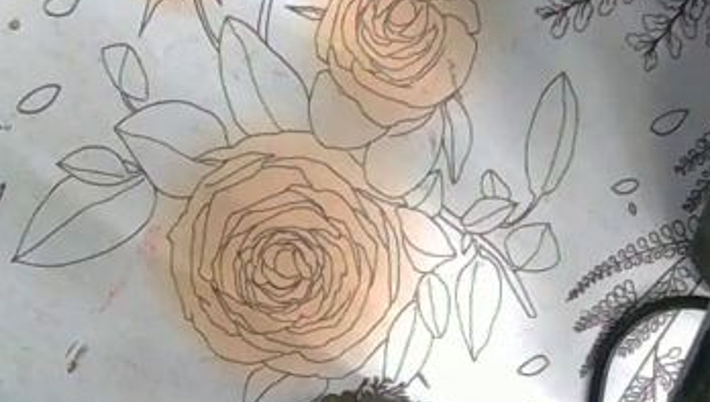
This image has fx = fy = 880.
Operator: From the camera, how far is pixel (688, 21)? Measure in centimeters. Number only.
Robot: 15.0
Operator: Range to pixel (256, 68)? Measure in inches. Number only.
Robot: 5.8
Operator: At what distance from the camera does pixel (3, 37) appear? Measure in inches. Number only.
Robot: 5.7
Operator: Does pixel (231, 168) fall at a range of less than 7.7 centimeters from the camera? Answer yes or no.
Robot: No.
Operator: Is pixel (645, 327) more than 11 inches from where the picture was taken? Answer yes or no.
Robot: No.
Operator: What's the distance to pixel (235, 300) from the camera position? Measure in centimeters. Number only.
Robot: 14.8
